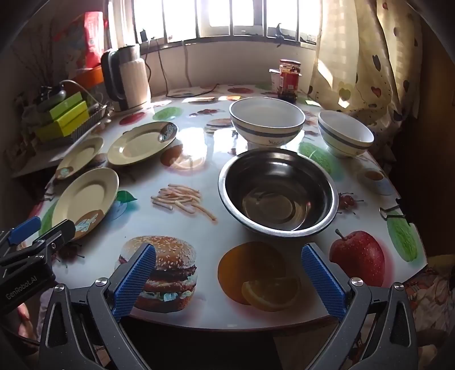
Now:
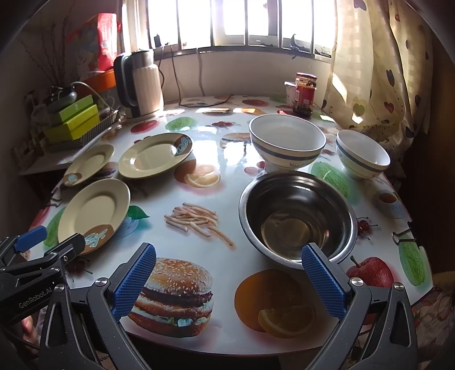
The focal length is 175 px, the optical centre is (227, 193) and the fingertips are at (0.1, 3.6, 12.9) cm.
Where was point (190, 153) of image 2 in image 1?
[174, 138]
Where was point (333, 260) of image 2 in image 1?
[314, 228]
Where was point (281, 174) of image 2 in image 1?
[261, 151]
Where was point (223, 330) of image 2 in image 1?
[208, 303]
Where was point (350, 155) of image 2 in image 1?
[332, 133]
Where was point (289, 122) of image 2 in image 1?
[268, 103]
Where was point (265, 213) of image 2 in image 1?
[246, 189]
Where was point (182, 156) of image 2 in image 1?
[167, 141]
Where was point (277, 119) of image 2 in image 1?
[257, 101]
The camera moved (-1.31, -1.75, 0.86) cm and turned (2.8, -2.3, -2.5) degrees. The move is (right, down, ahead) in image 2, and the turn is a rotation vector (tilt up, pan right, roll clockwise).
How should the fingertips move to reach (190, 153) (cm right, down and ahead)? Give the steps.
Match in image 1: (174, 138)
Lens distortion: small
Corrected for the turn = (174, 138) rotated by (-2.8, 2.3, 2.5) degrees = (184, 146)
Shift in y = 146 - 153 = -7 px, too small to triangulate
Depth by eye ~ 27.8 cm
Right of the camera ~ -6.1 cm
Down from the camera ~ -6.6 cm
From the fingertips = (right, down, depth) - fingertips = (-6.1, -6.6, 27.8) - (0.1, 3.6, 12.9) = (-6.2, -10.2, 14.9) cm
Between the fingers? no
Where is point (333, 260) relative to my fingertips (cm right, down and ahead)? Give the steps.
Match in image 1: (314, 228)
Lens distortion: too large to triangulate
Depth by eye ~ 12.2 cm
Right of the camera ~ 9.1 cm
Down from the camera ~ 5.7 cm
From the fingertips = (right, down, depth) - fingertips = (9.1, 5.7, 12.2) - (0.1, 3.6, 12.9) = (9.0, 2.1, -0.7) cm
Between the fingers? no
